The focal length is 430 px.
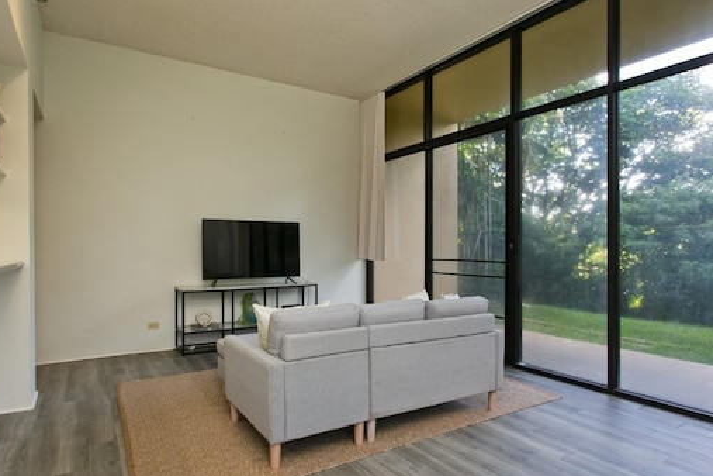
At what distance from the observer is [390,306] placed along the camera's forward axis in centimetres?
274

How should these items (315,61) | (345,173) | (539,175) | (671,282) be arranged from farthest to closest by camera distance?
(345,173)
(315,61)
(539,175)
(671,282)

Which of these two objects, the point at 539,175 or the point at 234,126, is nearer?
the point at 539,175

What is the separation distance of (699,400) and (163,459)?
11.6 feet

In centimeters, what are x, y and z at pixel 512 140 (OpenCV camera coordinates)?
(150, -94, 424)

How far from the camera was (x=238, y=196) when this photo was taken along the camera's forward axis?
5.32m

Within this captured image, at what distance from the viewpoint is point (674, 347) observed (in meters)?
3.19

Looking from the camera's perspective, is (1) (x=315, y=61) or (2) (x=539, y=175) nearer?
(2) (x=539, y=175)

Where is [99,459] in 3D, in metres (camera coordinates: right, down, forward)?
(-1.44, 1.23, 2.29)

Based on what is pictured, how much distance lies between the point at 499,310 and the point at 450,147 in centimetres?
194

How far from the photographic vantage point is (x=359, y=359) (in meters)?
2.49

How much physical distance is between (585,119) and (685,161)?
2.77ft

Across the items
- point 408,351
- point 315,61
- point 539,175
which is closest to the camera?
point 408,351

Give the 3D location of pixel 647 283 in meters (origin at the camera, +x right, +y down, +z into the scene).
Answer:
(2.19, 0.35, 3.31)

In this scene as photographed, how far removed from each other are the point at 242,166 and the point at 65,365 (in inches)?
114

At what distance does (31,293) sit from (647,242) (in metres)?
4.63

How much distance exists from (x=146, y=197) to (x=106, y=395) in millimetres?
2226

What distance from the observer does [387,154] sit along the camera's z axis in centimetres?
608

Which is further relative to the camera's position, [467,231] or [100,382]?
[467,231]

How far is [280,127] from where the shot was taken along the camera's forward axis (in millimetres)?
5700

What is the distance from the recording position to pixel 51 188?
4.25 m

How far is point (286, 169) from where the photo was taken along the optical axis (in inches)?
226

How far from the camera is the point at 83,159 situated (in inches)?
174
